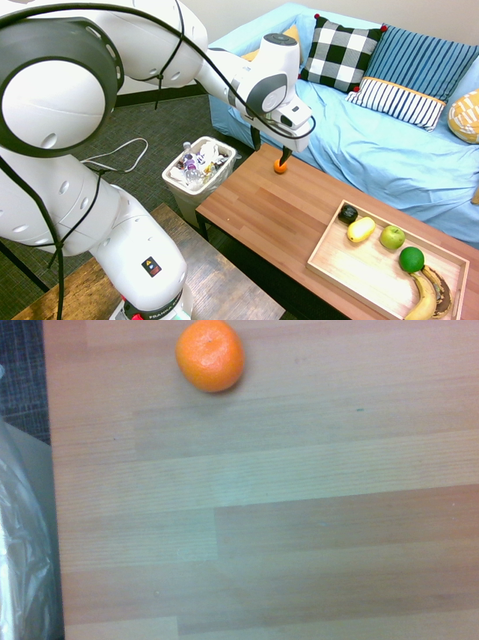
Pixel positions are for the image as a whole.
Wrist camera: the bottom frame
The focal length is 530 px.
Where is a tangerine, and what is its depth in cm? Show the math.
Pixel: (211, 354)
Endpoints: (176, 356), (245, 356)
Span in pixels = 245 - 176 = 69 px
True span ≈ 5.3 cm
Distance from the camera = focal length × true span / span in pixels = 530 × 5.3 / 69 = 40.7 cm
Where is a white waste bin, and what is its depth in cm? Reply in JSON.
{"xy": [5, 540], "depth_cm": 49.4}
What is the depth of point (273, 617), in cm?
42.8
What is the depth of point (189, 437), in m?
0.435
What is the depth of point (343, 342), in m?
0.436
